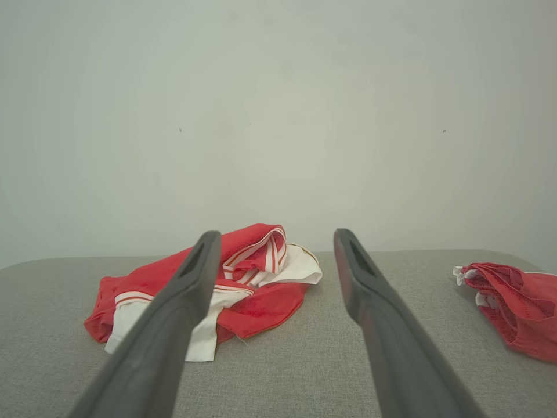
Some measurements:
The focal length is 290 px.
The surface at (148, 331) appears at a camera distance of 6.7 centimeters.
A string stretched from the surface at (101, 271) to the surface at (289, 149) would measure 44.6 centimeters.
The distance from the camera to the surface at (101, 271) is 51.3 centimeters.
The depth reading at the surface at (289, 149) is 63.9 centimeters.
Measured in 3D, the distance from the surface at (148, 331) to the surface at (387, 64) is 64.6 centimeters.
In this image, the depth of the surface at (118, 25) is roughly 63.9 centimeters.
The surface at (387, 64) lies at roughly 57.1 centimeters from the camera.
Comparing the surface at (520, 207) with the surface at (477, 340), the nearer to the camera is the surface at (477, 340).
